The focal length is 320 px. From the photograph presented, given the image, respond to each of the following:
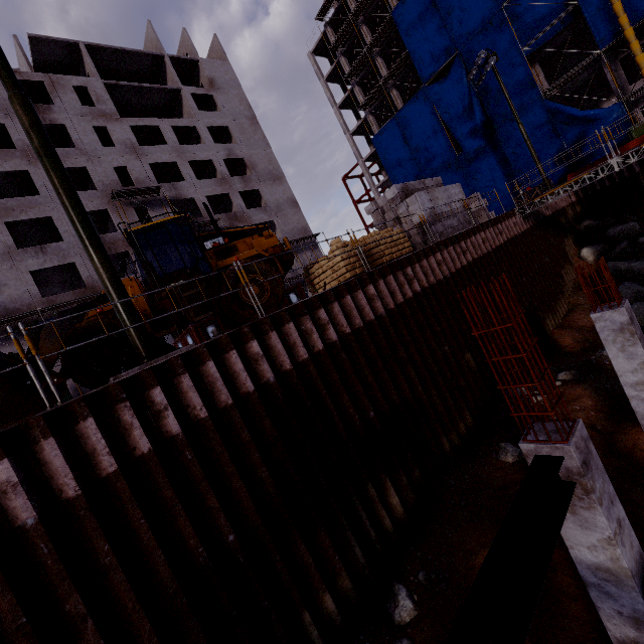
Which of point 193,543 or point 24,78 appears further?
point 24,78

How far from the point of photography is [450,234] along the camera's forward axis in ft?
45.3

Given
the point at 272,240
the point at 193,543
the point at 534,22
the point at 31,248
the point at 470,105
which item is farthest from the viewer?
the point at 470,105

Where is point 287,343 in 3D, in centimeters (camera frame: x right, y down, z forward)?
(-79, 49, 730)

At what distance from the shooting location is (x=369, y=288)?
9133mm

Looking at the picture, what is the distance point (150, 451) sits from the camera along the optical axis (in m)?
5.20

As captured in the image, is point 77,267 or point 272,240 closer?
point 272,240

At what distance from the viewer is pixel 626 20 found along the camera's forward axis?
880 inches

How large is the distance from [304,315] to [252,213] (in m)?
32.0

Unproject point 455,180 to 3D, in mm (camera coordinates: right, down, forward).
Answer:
(14285, -15148, 34500)

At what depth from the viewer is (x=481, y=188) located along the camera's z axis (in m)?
33.0

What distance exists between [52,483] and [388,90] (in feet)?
150

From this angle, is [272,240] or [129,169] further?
[129,169]

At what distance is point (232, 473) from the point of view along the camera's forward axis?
5824mm

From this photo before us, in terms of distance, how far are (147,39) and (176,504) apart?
1972 inches

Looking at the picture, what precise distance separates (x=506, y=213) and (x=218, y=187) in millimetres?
28984

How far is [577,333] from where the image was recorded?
14.8 meters

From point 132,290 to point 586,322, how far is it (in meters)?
19.6

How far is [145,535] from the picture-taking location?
490cm

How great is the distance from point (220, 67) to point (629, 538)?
5107 cm

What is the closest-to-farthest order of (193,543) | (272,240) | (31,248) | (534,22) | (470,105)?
(193,543), (272,240), (31,248), (534,22), (470,105)

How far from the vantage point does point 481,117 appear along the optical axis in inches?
1206

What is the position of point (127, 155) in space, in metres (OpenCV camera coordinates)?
(-18.16, -15.53, 30.03)
